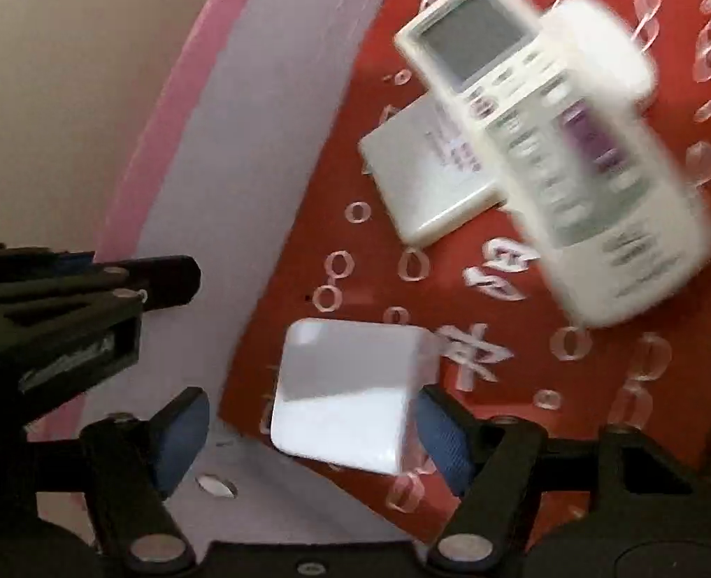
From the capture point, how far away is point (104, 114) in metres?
0.224

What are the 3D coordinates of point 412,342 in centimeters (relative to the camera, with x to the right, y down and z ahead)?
(1.9, 1.8, 17.3)

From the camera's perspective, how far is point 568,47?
0.531 feet

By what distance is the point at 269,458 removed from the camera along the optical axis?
0.221m

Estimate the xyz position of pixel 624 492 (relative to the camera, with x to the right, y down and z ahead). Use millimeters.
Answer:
(41, 30, 67)

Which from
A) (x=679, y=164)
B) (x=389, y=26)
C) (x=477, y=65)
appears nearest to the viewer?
(x=679, y=164)

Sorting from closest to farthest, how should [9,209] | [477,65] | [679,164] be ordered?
1. [679,164]
2. [477,65]
3. [9,209]

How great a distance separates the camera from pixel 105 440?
8.2 cm

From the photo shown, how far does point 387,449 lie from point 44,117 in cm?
20.2

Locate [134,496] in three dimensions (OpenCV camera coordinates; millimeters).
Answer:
(-31, 30, 66)

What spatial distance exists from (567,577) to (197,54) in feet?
0.622

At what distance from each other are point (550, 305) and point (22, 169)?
22.7cm

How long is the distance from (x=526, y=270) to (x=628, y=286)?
3.8 cm

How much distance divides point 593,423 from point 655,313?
41 millimetres

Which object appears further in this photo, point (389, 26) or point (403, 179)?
point (389, 26)

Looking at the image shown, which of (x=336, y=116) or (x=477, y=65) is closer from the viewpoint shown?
(x=477, y=65)

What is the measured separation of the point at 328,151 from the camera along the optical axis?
0.239 meters

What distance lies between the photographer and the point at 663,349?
146 mm

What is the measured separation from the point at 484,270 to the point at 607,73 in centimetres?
8.5

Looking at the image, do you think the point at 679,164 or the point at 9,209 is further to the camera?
the point at 9,209

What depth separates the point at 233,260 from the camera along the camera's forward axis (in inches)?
8.62

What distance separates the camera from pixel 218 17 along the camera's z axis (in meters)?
0.173

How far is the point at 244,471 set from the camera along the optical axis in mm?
210
